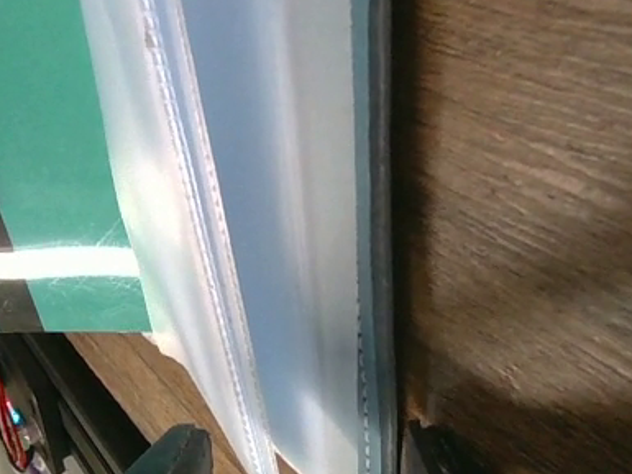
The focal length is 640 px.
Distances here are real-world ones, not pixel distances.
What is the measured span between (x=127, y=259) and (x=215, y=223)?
4.2cm

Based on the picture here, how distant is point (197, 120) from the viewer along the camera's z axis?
8.9cm

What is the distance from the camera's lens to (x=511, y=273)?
0.244 ft

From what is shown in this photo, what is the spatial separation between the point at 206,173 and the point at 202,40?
0.062 feet

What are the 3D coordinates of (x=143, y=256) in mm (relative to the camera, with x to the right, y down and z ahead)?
(-34, 4, 124)

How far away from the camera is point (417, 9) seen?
0.072m

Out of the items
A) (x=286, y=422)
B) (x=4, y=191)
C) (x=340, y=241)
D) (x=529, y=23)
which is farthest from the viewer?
(x=4, y=191)

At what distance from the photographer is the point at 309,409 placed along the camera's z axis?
0.103m

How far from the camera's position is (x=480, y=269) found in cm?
7.8

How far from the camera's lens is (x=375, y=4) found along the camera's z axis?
0.230 ft

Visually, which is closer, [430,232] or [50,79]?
[430,232]

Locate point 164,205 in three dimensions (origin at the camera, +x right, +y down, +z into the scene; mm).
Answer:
(-25, -5, 105)

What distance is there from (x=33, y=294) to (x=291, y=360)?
2.95 inches

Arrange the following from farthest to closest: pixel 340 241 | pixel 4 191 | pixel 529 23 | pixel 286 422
pixel 4 191, pixel 286 422, pixel 340 241, pixel 529 23

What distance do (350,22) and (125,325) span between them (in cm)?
9.3

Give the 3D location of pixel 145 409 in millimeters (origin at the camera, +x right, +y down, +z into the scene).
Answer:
(-55, 55, 204)

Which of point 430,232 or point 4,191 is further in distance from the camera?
point 4,191

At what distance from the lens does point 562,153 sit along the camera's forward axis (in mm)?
64

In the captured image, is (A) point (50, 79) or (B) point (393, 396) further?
(A) point (50, 79)

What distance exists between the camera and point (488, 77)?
6.8 cm

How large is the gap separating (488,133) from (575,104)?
0.035 feet

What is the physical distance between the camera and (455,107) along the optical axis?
0.072 meters
